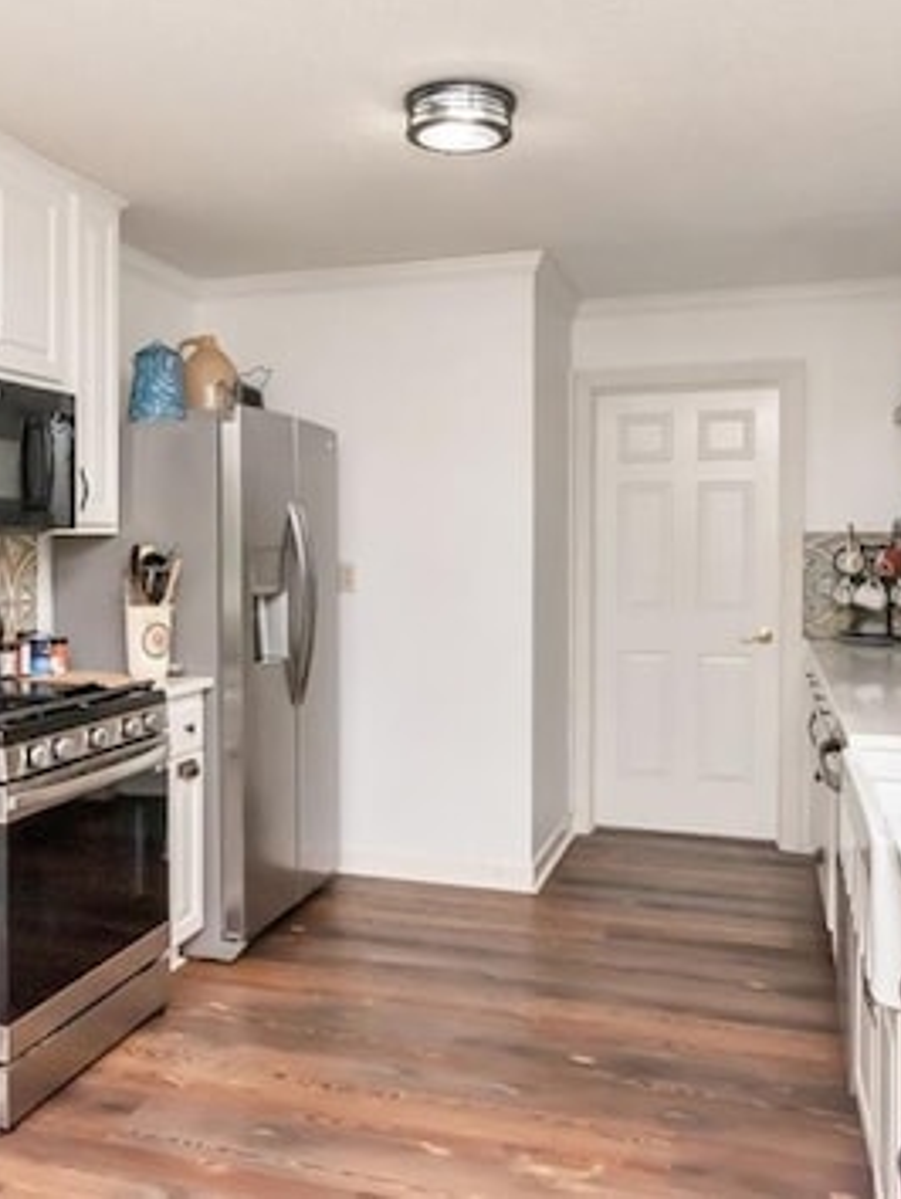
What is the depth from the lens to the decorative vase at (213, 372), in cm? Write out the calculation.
Edges: (209, 334), (209, 411)
True size across the view ~ 24.9 cm
Size in the image = 411 - 334 = 77 px
Focal length ~ 1200 px
Distance from the camera = focal length * true size / size in the image = 1200 * 24.9 / 77 = 388.1 cm
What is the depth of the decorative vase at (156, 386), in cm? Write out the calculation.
Edges: (156, 341), (156, 420)
True size across the view ~ 24.9 cm
Size in the image = 420 - 341 = 79 px
Distance from the camera = focal length * true size / size in the image = 1200 * 24.9 / 79 = 378.2 cm
